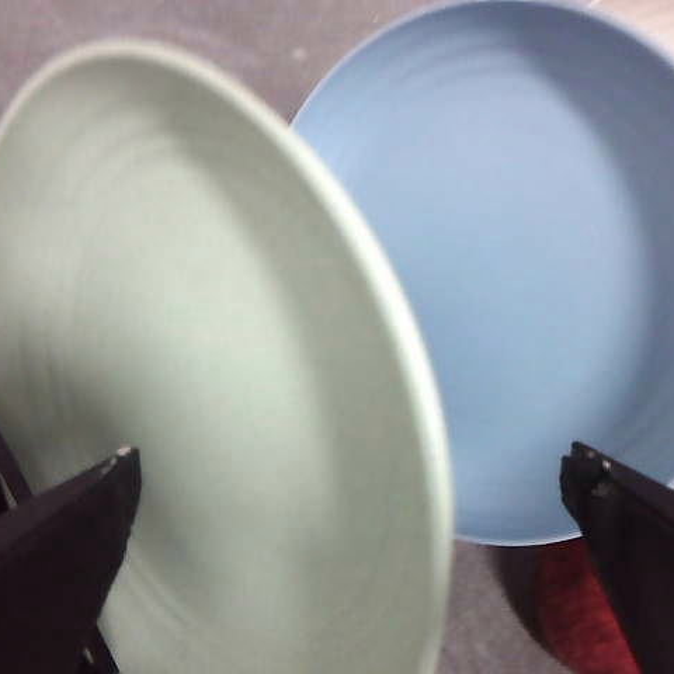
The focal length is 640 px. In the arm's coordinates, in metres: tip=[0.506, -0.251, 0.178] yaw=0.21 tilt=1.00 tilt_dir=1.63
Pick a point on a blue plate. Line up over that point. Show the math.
Blue plate: at (548, 183)
Going straight down, the gripper lands at: (330, 512)
Offset right in the image ≈ 0.077 m
Offset up in the image ≈ 0.128 m
Image right, in the arm's axes = (cos(yaw), sin(yaw)) = (cos(0.21), sin(0.21)) = (0.978, 0.208)
Image up, in the arm's axes = (-sin(yaw), cos(yaw)) = (-0.208, 0.978)
Move = offset right · image right + offset up · image up = 0.077 · (0.978, 0.208) + 0.128 · (-0.208, 0.978) = (0.049, 0.141) m
Target = tip + move = (0.506, -0.251) + (0.049, 0.141) = (0.555, -0.110) m
Distance to move = √(0.049² + 0.141²) = 0.149 m
Lined up already (within 0.02 m)? 0.149 ≥ 0.02, so no
